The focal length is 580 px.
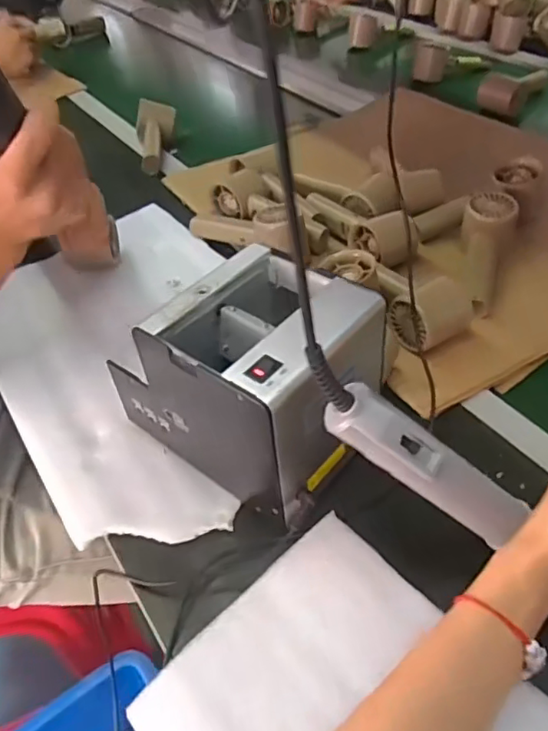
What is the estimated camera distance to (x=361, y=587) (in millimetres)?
396

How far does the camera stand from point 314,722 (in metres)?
0.340

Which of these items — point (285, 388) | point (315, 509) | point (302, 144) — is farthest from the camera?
point (302, 144)

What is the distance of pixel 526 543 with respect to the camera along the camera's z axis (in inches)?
13.07

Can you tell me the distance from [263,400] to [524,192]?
1.616 ft

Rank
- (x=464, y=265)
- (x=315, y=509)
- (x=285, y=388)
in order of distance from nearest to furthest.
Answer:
(x=285, y=388)
(x=315, y=509)
(x=464, y=265)

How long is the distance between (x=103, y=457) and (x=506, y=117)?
771 millimetres

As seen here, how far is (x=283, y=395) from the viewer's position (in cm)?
34.5

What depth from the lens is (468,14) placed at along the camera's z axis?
3.604 ft

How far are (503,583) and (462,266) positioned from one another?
0.375 meters

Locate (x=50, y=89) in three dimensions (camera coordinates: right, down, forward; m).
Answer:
(-0.395, -0.487, 1.024)

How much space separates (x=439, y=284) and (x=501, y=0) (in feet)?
2.625

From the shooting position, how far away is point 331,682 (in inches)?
13.95

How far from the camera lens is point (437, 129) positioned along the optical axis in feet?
2.801

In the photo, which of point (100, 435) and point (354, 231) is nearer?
point (100, 435)

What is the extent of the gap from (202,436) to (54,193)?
0.217m

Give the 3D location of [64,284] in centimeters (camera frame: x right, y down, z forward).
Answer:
(-23.9, -9.3, 66.3)

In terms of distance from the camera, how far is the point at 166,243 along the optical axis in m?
0.698

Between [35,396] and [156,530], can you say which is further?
[35,396]

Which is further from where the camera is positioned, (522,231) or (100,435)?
(522,231)

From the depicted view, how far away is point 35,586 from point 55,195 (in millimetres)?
428

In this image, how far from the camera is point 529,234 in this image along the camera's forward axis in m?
0.657

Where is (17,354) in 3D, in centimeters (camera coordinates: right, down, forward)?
(-26.2, -1.1, 59.1)
